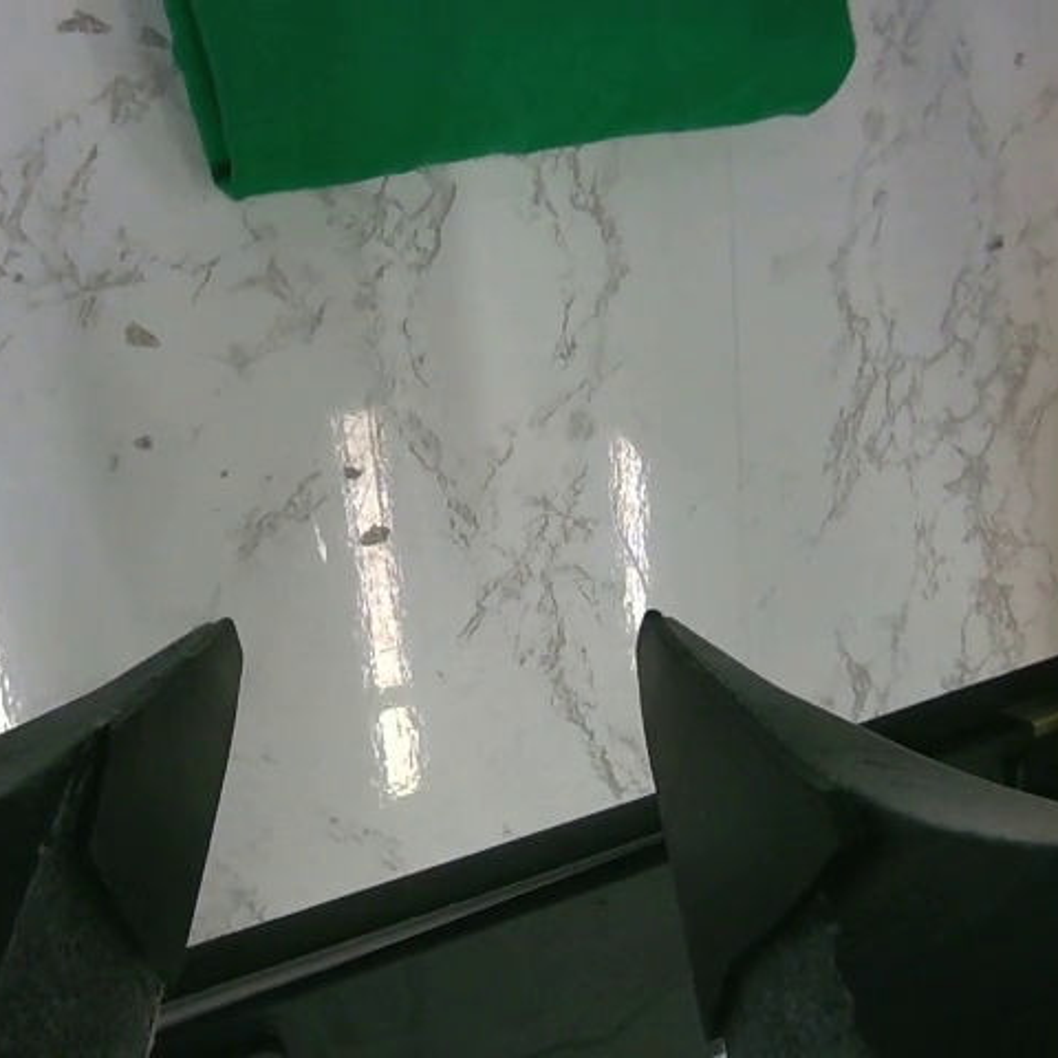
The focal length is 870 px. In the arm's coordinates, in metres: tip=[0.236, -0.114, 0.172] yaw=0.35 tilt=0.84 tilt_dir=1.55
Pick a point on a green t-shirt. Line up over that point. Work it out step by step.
Green t-shirt: at (499, 78)
Spot straight below the gripper: (263, 539)
Gap right in the picture: about 0.076 m
Gap up in the picture: about 0.152 m
Picture right, in the arm's axes = (cos(yaw), sin(yaw)) = (cos(0.35), sin(0.35)) = (0.939, 0.343)
Picture up, in the arm's axes = (-sin(yaw), cos(yaw)) = (-0.343, 0.939)
Move = gap right * picture right + gap up * picture up = 0.076 * (0.939, 0.343) + 0.152 * (-0.343, 0.939) = (0.019, 0.169) m
Target = tip + move = (0.236, -0.114) + (0.019, 0.169) = (0.255, 0.055) m
Length of the move = sqrt(0.019^2 + 0.169^2) = 0.170 m
Lined up before the move (within 0.02 m)? 0.170 >= 0.02, so no
